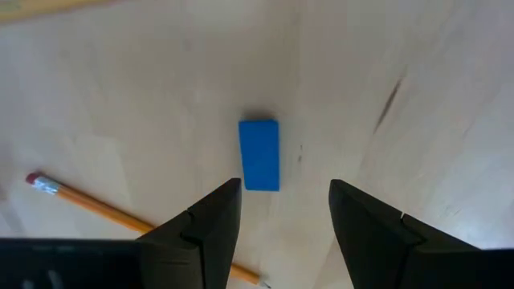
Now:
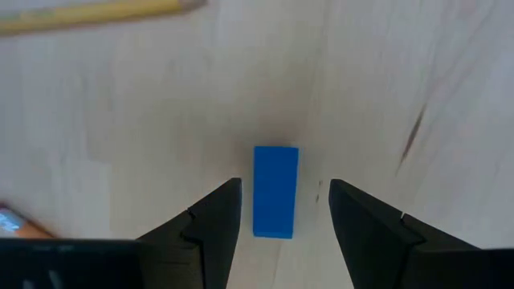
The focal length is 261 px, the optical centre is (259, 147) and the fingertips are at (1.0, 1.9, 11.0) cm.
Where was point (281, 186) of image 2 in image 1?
[264, 154]
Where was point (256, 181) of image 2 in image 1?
[243, 150]
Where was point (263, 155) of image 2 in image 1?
[247, 129]
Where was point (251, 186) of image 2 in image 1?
[239, 155]
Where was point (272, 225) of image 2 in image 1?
[261, 182]
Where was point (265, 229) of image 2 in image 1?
[255, 185]
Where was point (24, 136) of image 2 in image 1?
[34, 120]
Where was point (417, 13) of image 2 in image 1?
out of view
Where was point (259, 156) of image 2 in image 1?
[244, 131]
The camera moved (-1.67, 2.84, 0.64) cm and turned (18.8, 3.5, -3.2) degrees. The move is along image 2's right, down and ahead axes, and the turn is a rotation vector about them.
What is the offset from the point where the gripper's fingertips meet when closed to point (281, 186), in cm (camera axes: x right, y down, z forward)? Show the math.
Same point in image 1: (264, 154)
Lens distortion: small
Without the rotation = (264, 154) rotated by (-18.8, -3.5, 3.2) degrees = (245, 244)
Disparity in y = 244 − 186 = 58 px
Pixels from centre = 244 − 147 = 97 px
Depth = (focal length × move down − pixels from centre × move ahead) ÷ disparity = (261 × 2.84 − 97 × 0.64) ÷ 58 = (741.24 − 62.08) ÷ 58 = 679.16 ÷ 58 = 11.7 cm
Right of the camera = (x − centre x) × depth ÷ focal length = (281 − 259) × 11.7 ÷ 261 = 1.0 cm
Down from the camera = (y − centre y) × depth ÷ focal length = (186 − 147) × 11.7 ÷ 261 = 1.7 cm
From the fingertips = (right, down, depth) − fingertips = (1.0, 1.7, 11.7) − (1.0, 1.9, 11.0) = (0.0, -0.2, 0.7) cm
Between the fingers? maybe
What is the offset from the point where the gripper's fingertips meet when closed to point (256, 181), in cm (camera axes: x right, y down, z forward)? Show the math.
Same point in image 1: (243, 150)
Lens distortion: small
Without the rotation = (243, 150) rotated by (-18.8, -3.5, 3.2) degrees = (223, 238)
Disparity in y = 238 − 181 = 57 px
Pixels from centre = 238 − 147 = 91 px
Depth = (focal length × move down − pixels from centre × move ahead) ÷ disparity = (261 × 2.84 − 91 × 0.64) ÷ 57 = (741.24 − 58.24) ÷ 57 = 683 ÷ 57 = 12.0 cm
Right of the camera = (x − centre x) × depth ÷ focal length = (256 − 259) × 12.0 ÷ 261 = -0.1 cm
Down from the camera = (y − centre y) × depth ÷ focal length = (181 − 147) × 12.0 ÷ 261 = 1.6 cm
From the fingertips = (right, down, depth) − fingertips = (-0.1, 1.6, 12.0) − (1.0, 1.9, 11.0) = (-1.1, -0.3, 1.0) cm
Between the fingers? maybe
